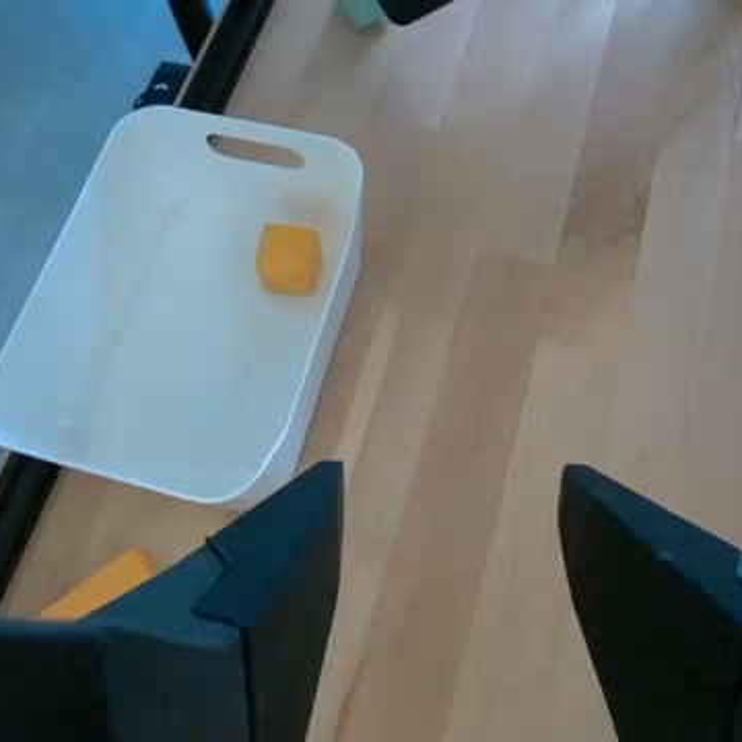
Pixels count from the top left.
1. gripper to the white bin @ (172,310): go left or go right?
left
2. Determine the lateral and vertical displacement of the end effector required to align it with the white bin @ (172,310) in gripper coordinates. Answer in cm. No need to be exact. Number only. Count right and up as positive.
-15, -5
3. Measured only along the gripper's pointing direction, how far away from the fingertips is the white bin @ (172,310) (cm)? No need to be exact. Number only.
31
